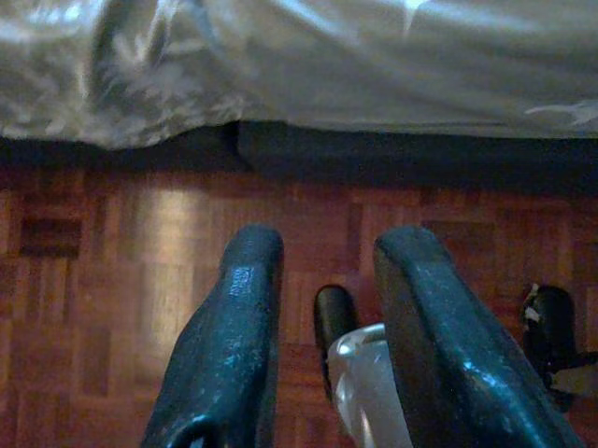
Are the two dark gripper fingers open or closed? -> Open
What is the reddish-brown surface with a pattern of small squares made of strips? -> A parquet wooden floor
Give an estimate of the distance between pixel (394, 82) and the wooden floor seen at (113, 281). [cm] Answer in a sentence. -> The actual distance between pixel (394, 82) and the wooden floor seen at (113, 281) is close to 63.0 cm.
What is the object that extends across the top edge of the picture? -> It is a shiny, pale covering with folds and creases.
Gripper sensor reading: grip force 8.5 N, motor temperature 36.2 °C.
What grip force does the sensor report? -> 8.5 N
